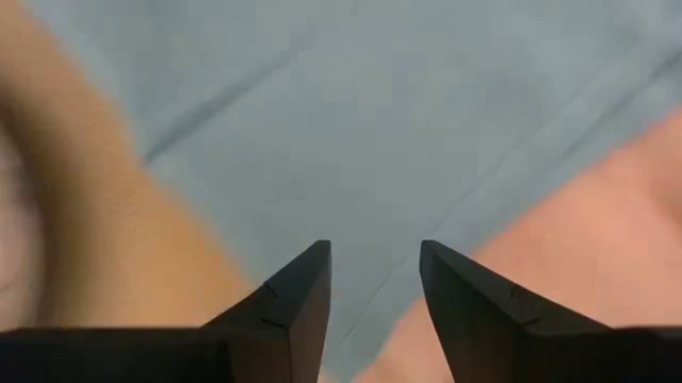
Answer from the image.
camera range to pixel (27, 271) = 15.7 cm
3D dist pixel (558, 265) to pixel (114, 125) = 21.6 cm
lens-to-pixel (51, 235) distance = 16.2 cm
